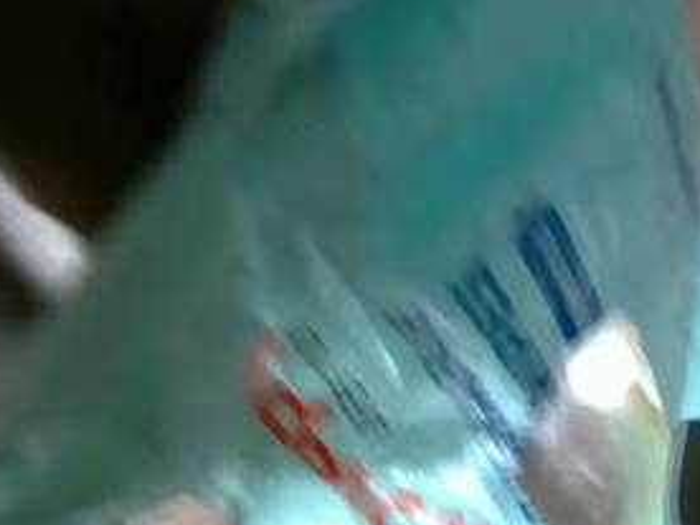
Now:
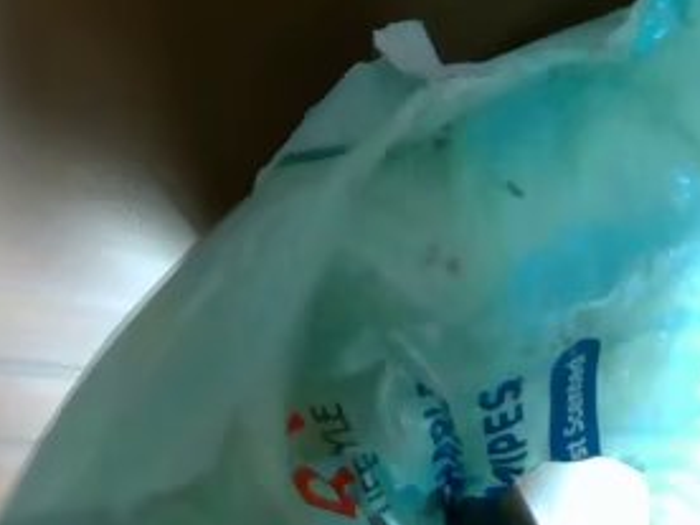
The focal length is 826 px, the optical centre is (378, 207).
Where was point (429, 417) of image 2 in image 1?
moved
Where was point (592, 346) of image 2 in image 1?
moved
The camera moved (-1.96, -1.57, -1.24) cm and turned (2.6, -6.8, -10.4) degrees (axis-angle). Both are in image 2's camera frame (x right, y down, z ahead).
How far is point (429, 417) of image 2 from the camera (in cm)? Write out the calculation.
In image 1: it moved, so can't triangulate
Depth by eye: about 8.4 cm
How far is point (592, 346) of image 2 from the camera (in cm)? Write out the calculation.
In image 1: it moved, so can't triangulate
Depth by eye: about 9.2 cm
